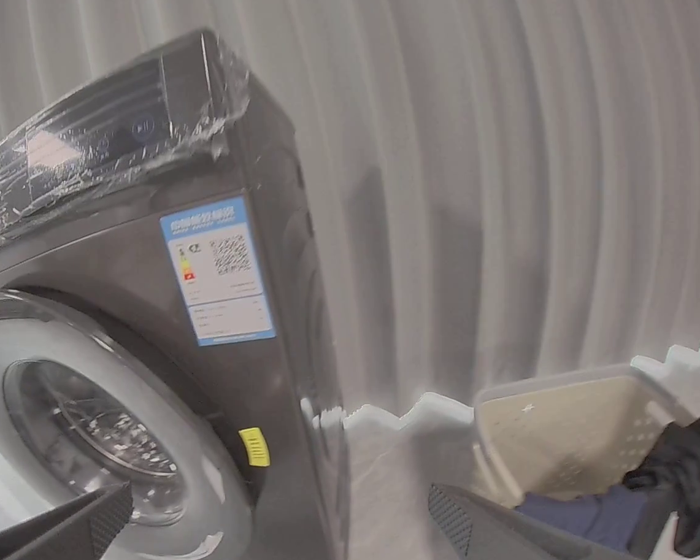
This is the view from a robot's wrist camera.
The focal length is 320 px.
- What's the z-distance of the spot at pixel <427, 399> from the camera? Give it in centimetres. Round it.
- approx. 100cm
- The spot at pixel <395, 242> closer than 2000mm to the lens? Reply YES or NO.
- YES
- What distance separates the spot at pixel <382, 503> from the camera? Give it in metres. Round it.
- approx. 0.67m
